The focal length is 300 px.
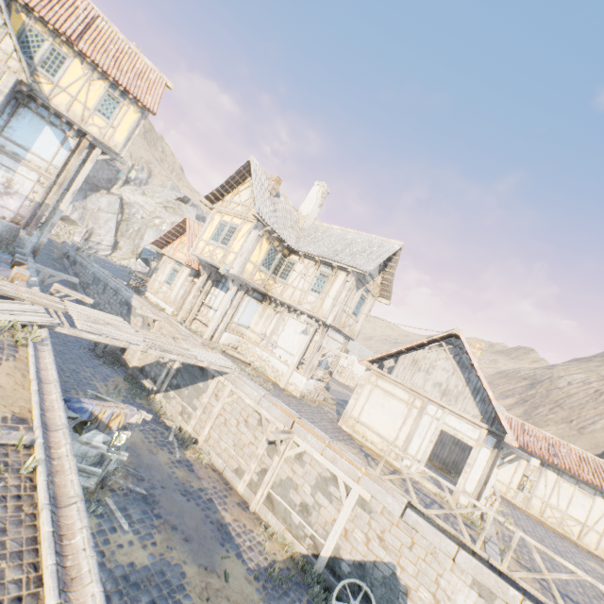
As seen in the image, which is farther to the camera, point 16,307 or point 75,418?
point 16,307

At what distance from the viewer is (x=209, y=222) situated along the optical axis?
57.7 ft

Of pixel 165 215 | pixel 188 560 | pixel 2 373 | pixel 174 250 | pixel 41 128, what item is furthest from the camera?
pixel 165 215

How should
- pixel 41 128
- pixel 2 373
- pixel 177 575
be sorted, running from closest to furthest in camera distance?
pixel 2 373
pixel 177 575
pixel 41 128

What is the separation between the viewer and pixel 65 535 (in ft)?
10.4

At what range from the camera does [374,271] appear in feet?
57.2

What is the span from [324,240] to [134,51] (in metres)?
15.4

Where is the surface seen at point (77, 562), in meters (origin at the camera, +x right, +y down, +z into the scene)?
(-2.20, 2.56, 2.96)

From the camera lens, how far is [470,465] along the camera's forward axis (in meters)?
11.1

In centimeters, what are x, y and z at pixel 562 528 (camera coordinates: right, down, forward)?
(1362, 1184, 1576)

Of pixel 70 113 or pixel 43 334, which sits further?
pixel 70 113

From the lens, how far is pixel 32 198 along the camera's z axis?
15367 mm

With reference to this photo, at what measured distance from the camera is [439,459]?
644 inches

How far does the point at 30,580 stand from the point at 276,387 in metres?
12.3

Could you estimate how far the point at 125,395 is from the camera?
1376 cm

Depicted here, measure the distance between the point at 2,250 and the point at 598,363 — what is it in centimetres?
10437

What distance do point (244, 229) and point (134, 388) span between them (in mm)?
9477

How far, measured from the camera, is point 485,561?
7.82 meters

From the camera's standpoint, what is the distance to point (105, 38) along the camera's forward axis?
628 inches

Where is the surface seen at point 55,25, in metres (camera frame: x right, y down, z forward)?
(-11.14, -12.46, 13.63)

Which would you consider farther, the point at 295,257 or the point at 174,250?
the point at 174,250

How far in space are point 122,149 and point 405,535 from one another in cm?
2152

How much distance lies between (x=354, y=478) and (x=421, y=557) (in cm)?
245
